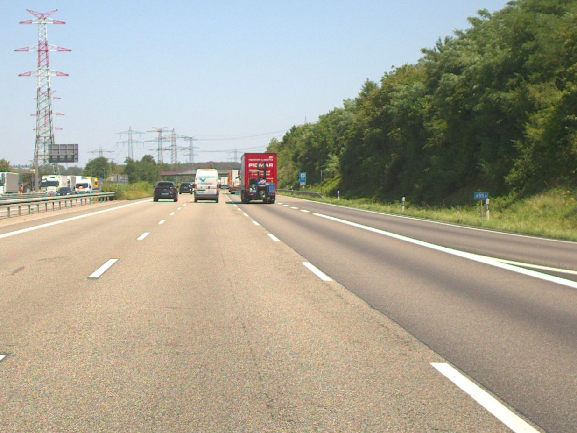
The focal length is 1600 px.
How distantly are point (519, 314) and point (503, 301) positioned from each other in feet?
6.09

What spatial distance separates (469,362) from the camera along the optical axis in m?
14.2

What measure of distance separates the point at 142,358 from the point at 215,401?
2.89 meters

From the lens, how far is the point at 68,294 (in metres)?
21.5

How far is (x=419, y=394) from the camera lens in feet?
39.0

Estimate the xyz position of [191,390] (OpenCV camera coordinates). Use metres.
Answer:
(-0.72, 1.28, 11.83)

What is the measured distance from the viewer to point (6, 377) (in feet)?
41.0

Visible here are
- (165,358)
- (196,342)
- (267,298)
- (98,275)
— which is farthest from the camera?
(98,275)

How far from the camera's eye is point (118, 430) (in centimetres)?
992

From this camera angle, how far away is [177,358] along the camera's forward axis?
14.1 meters

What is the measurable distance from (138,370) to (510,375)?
303 cm

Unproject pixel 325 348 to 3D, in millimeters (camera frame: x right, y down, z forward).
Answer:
(348, 1233, 15072)

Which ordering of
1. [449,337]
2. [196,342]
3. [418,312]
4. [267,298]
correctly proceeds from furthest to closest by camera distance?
[267,298]
[418,312]
[449,337]
[196,342]

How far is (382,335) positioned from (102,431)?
6873 millimetres

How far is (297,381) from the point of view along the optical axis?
12.5 meters

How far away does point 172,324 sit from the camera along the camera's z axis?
17.3 metres

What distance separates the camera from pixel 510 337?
16472 mm

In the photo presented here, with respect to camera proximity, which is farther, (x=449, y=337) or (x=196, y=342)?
(x=449, y=337)

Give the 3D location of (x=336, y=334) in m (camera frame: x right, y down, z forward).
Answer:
(0.49, 1.21, 16.56)

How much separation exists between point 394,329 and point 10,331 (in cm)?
408

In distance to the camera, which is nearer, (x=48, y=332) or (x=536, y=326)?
(x=48, y=332)

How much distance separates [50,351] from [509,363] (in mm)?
4123
